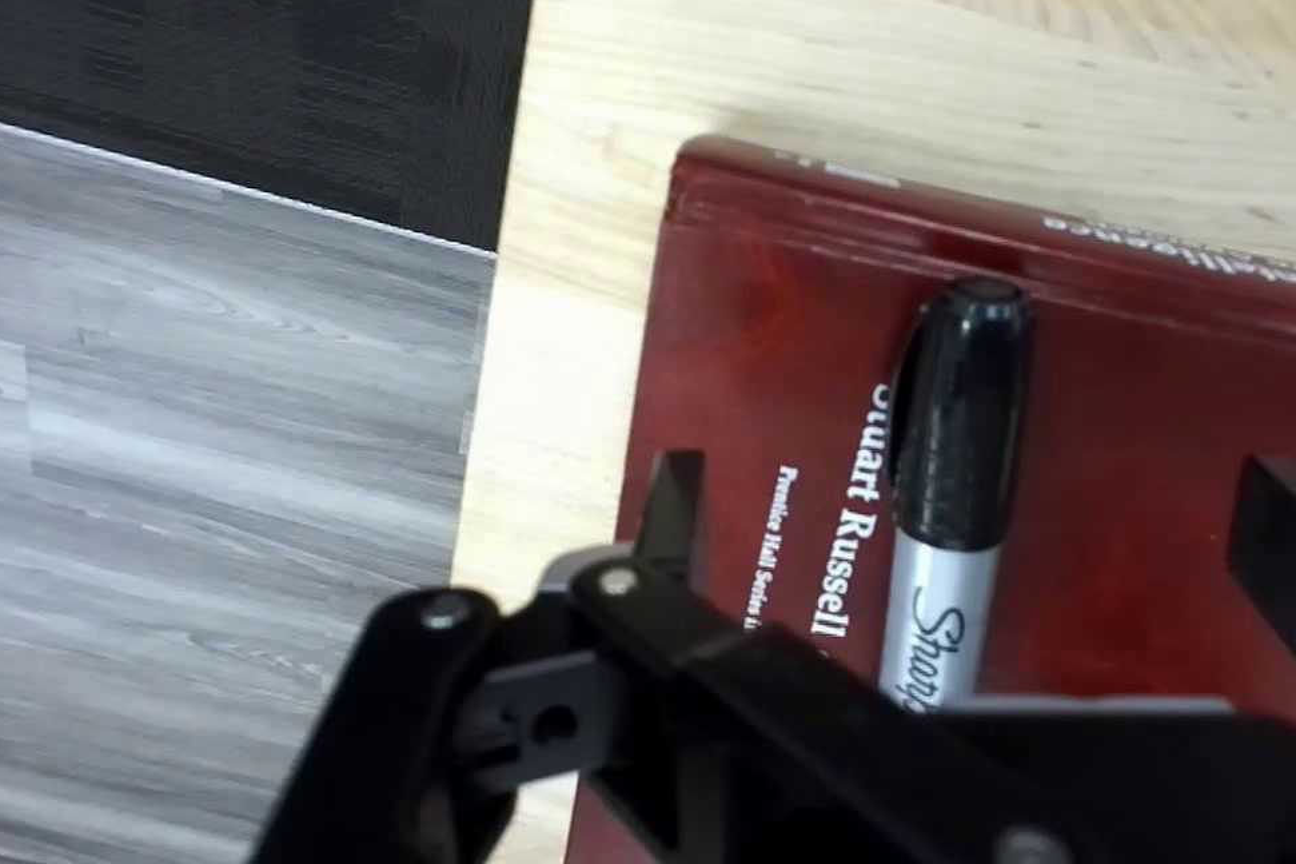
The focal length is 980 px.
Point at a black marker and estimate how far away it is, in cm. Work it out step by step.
Position in the image: (970, 347)
Edge pixels: (893, 486), (1009, 502)
Size in the image = √((1009 - 893)² + (502 - 486)²) = 117 px
Real size ≈ 2.2 cm
Depth = focal length · real size / size in the image = 980 · 2.2 / 117 = 18.4 cm
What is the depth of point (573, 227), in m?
0.23
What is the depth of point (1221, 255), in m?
0.20
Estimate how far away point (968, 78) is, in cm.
21.3
